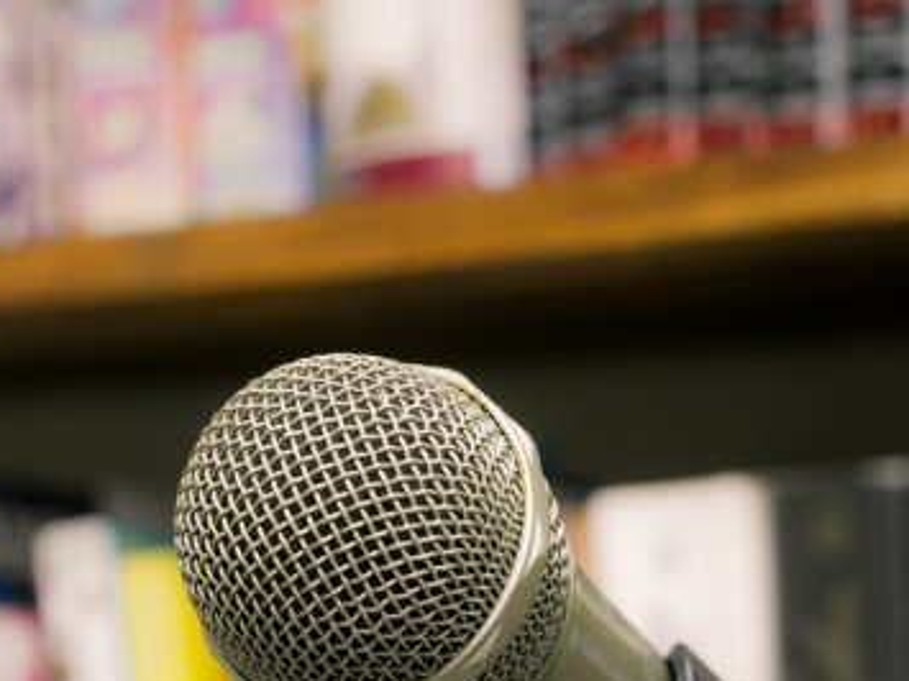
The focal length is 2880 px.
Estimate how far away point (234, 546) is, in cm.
39.2
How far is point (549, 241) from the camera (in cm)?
56.7
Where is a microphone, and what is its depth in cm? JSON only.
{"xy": [441, 597], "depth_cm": 38.6}
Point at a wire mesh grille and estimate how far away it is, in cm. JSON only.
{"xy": [346, 528], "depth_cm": 38.7}
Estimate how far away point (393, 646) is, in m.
0.387
